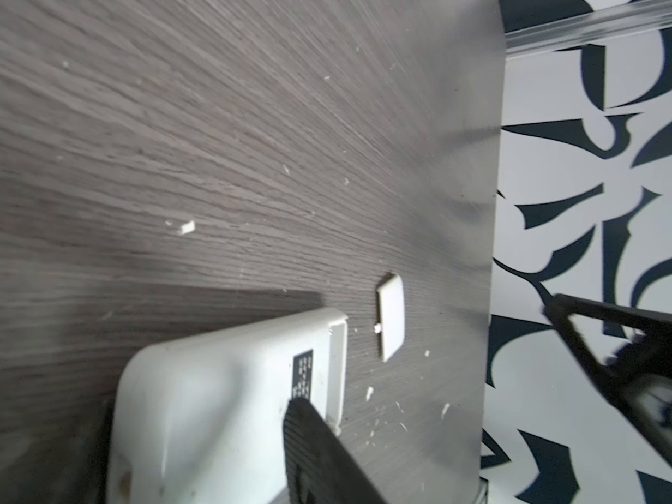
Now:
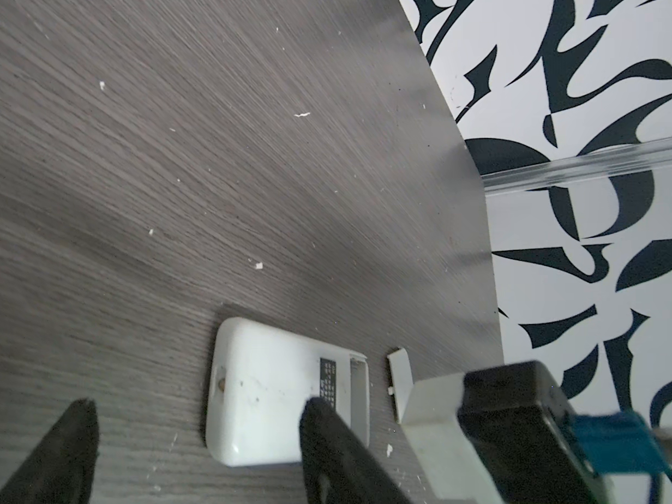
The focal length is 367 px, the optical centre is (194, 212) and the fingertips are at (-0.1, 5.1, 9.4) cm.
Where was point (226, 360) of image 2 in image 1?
[133, 448]
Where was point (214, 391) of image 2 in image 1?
[113, 496]
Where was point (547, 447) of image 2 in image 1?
out of view
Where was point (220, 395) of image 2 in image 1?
out of view
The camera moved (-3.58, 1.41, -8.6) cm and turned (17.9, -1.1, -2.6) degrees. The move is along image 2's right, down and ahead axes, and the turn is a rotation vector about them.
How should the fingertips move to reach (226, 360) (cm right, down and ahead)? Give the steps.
Match in image 1: (133, 448)
Lens distortion: small
With the camera's turn undone = (133, 448) rotated by (-17.9, 1.1, 2.6) degrees = (105, 653)
Parallax in y = 653 - 360 = 293 px
Pixels from centre = 653 - 212 = 441 px
Depth = (focal length × move down - pixels from centre × move ahead) / parallax = (367 × 1.41 - 441 × (-8.6)) / 293 = (517.47 - (-3792.6)) / 293 = 4310.07 / 293 = 14.7 cm
Right of the camera ≈ 1.3 cm
Down from the camera ≈ 5.6 cm
From the fingertips = (right, down, depth) - fingertips = (1.3, 5.6, 14.7) - (-0.1, 5.1, 9.4) = (1.4, 0.5, 5.3) cm
If I closed now, would that point be between the fingertips? no
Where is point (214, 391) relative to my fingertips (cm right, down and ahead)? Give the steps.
Match in image 1: (113, 496)
Lens distortion: small
With the camera's turn undone = (113, 496) rotated by (-17.9, 1.1, 2.6) degrees = (69, 739)
Parallax in y = 739 - 391 = 348 px
Pixels from centre = 739 - 212 = 527 px
Depth = (focal length × move down - pixels from centre × move ahead) / parallax = (367 × 1.41 - 527 × (-8.6)) / 348 = (517.47 - (-4532.2)) / 348 = 5049.67 / 348 = 14.5 cm
Right of the camera ≈ 0.8 cm
Down from the camera ≈ 6.6 cm
From the fingertips = (right, down, depth) - fingertips = (0.8, 6.6, 14.5) - (-0.1, 5.1, 9.4) = (0.9, 1.5, 5.1) cm
If I closed now, would that point be between the fingertips? no
